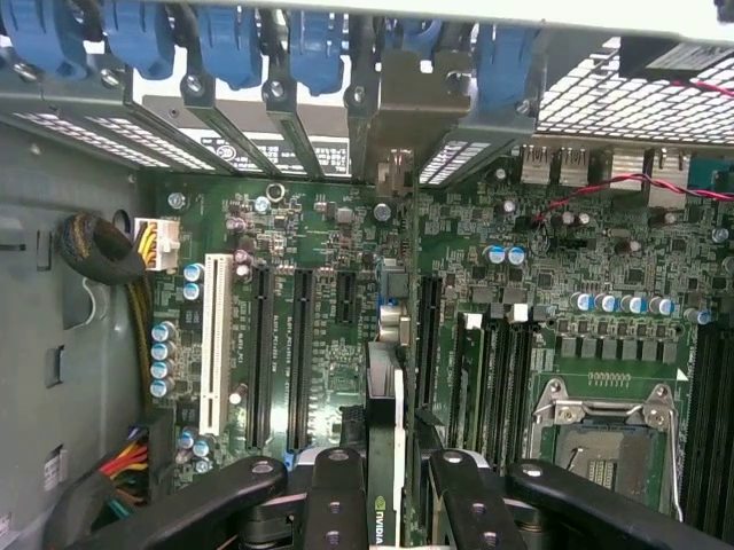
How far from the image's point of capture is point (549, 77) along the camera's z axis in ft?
0.39

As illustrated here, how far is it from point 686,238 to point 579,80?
5.66 inches

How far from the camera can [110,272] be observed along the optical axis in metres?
0.16

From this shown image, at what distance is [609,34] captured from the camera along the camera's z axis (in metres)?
0.07

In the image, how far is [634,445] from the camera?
0.752 ft

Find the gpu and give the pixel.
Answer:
(385, 401)

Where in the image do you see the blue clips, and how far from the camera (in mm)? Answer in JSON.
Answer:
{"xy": [228, 46], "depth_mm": 96}

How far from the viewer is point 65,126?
133 mm

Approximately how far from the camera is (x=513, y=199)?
219 mm

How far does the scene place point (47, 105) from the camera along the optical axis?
11.5 cm

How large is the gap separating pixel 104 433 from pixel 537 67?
0.22 metres

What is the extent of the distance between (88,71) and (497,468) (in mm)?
232

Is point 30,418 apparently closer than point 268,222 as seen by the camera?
Yes

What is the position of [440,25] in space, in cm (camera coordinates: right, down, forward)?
(1.6, -5.6, 9.8)

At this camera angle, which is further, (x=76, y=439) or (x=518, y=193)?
(x=518, y=193)

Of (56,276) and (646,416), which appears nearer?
(56,276)

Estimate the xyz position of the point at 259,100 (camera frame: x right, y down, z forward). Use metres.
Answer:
(-0.027, -0.045, 0.112)

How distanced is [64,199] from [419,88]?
0.14 meters

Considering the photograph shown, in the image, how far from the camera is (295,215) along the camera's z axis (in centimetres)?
22.1

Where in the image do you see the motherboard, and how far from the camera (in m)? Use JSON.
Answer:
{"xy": [574, 264], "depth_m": 0.224}
